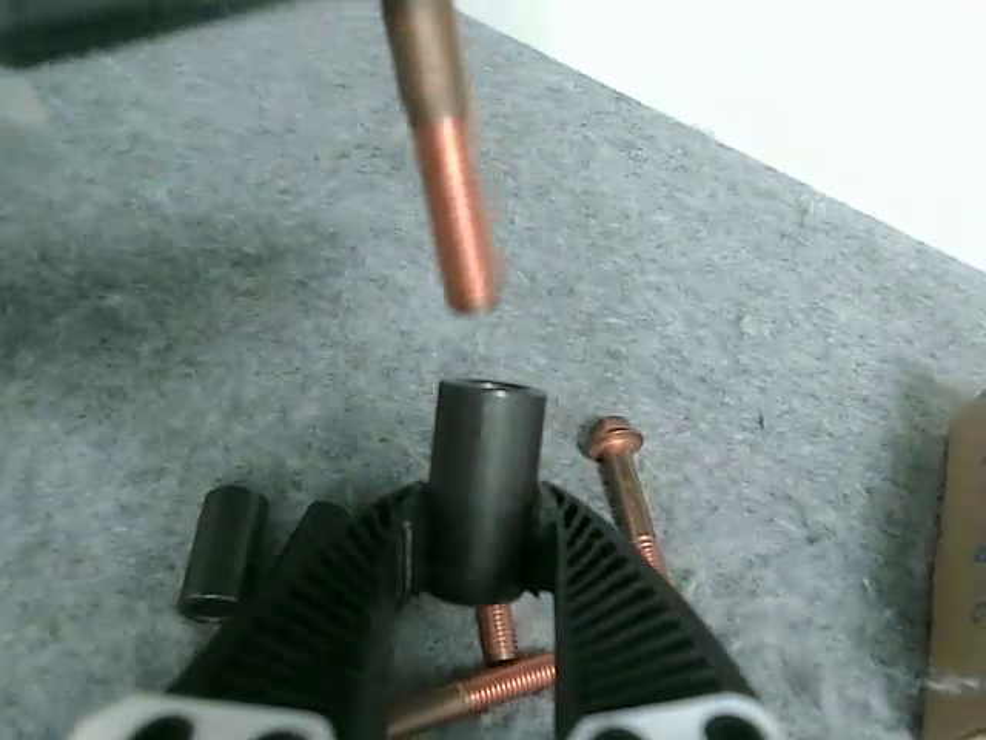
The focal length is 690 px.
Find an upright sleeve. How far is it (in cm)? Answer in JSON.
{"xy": [489, 464], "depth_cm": 12.2}
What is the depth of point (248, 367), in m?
0.25
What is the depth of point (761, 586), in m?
0.23
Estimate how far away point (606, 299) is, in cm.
31.5
